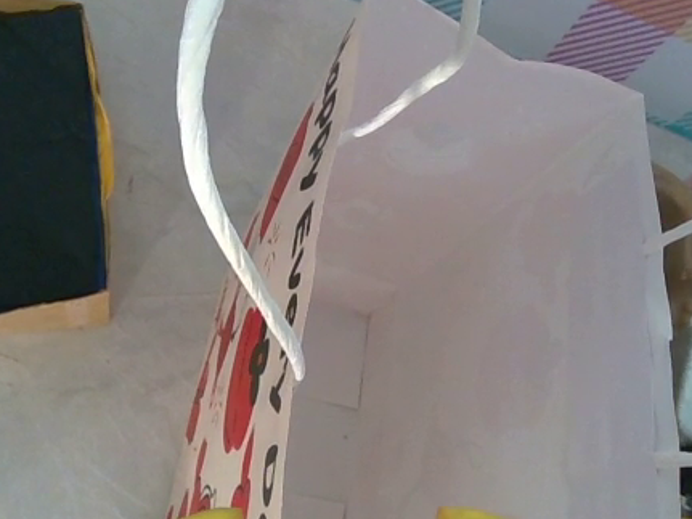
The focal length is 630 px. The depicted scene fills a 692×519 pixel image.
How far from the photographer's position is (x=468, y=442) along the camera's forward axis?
11.25 inches

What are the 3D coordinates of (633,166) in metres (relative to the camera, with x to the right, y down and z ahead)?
(0.103, -0.033, 0.230)

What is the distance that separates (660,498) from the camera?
7.07 inches

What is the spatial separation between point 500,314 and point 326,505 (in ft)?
0.621

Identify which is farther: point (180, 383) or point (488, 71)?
point (180, 383)

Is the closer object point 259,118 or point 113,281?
point 113,281

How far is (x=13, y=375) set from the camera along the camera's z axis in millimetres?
365

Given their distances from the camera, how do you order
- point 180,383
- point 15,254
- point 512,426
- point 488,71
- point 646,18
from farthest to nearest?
point 646,18 → point 180,383 → point 15,254 → point 512,426 → point 488,71

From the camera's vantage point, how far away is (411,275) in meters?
0.398

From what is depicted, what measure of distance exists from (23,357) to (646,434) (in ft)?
1.109

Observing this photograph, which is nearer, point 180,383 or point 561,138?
point 561,138

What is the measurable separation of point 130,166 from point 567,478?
1.170ft

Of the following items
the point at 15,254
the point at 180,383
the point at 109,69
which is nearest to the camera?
the point at 15,254

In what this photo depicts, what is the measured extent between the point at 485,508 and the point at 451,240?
14.6 centimetres

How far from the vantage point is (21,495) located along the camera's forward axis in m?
0.340

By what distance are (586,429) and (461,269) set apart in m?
0.140

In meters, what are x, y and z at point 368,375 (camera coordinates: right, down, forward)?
(0.015, 0.080, 0.431)

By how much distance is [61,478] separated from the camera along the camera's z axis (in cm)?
35.1

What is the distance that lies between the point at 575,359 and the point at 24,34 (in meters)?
0.385

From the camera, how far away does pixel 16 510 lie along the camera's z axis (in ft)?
1.105

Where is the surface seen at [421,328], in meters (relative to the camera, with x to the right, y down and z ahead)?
(0.044, 0.041, 0.370)

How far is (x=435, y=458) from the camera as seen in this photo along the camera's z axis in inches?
12.22

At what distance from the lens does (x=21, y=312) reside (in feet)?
1.111
